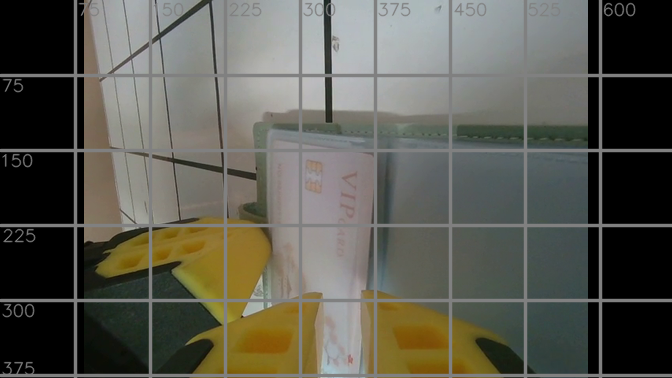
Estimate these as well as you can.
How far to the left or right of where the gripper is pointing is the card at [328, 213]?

Left 0.2 in

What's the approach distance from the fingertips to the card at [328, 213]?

1.1 in

